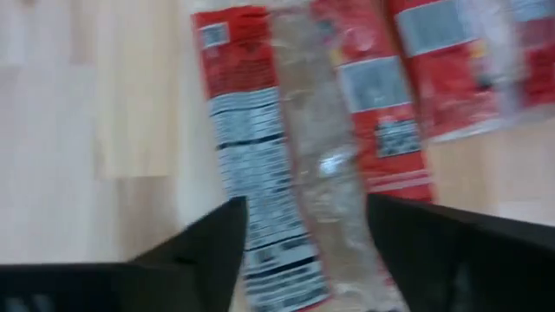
Find the distance between the spot at x=338, y=68 and the camera.
Answer:
Approximately 6.2 inches.
What's the distance to the spot at x=200, y=106 from the camera position?
Answer:
Estimated at 6.3 inches.
depth of the spot at x=120, y=55
Answer:
Close to 6.4 inches.
please estimate depth for the spot at x=429, y=239
Answer:
Approximately 2.5 inches.
Give me the depth of the spot at x=264, y=65.
Answer:
6.0 inches from the camera.
Depth comparison between the spot at x=22, y=77 and the spot at x=196, y=241: which is farther?
Answer:
Probably the spot at x=22, y=77.
